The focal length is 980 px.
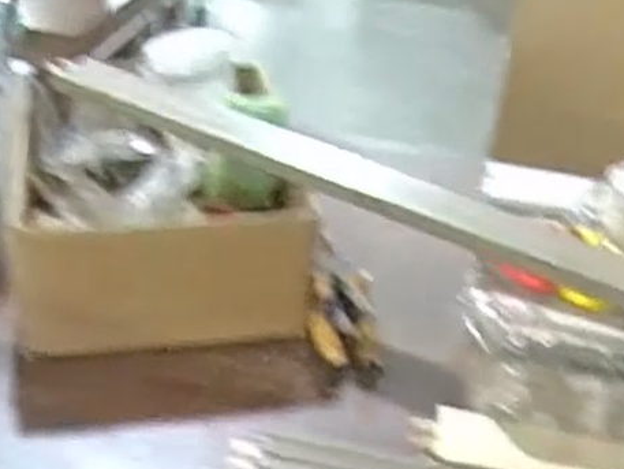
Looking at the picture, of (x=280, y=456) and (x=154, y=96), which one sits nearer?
(x=280, y=456)

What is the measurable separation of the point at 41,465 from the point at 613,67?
86.4 cm

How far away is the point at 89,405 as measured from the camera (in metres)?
0.758

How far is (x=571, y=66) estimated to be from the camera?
126.3 centimetres

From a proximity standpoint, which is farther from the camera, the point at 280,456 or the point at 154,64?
the point at 154,64

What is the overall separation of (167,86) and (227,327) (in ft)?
0.871

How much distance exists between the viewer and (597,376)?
69.4 cm

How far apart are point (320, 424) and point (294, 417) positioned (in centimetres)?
2.1

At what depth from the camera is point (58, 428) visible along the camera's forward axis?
2.402 feet

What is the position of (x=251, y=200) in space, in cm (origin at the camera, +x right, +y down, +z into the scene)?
(-5.5, -3.1, 88.8)

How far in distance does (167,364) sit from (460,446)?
0.837 ft

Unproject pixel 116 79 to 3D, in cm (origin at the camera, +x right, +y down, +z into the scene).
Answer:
(-18.4, -14.6, 92.2)

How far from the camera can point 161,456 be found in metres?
0.721

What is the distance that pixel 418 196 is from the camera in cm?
87.0

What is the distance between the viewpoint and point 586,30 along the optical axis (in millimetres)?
1249

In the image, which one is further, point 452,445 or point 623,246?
point 623,246

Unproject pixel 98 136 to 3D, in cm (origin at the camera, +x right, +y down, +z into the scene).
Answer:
(-21.0, -9.7, 95.9)

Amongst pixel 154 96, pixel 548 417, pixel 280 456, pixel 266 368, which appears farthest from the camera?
pixel 154 96

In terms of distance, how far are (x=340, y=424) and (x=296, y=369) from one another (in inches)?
2.52

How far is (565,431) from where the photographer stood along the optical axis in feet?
2.366

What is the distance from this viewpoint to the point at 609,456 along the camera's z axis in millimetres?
723

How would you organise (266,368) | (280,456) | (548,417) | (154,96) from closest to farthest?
(280,456) < (548,417) < (266,368) < (154,96)

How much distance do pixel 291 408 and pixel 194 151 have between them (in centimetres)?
27.1
